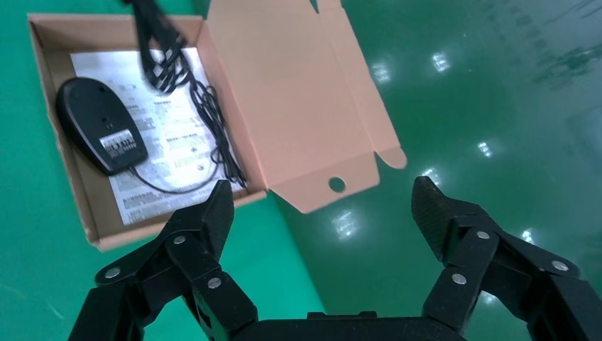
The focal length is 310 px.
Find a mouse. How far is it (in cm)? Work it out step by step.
Pixel: (99, 131)
Endpoints: (77, 147), (124, 106)
Size in the image = sqrt((124 - 77)^2 + (147 - 106)^2) = 62 px
Actual size: about 6.4 cm
Distance from the camera = focal length * actual size / size in the image = 310 * 6.4 / 62 = 32.0 cm
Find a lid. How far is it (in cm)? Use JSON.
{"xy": [322, 192], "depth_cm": 40.3}
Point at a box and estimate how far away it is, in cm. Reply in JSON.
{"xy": [42, 72], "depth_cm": 31.5}
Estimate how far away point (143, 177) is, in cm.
35.2
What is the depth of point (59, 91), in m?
0.31
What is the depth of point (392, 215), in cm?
51.3
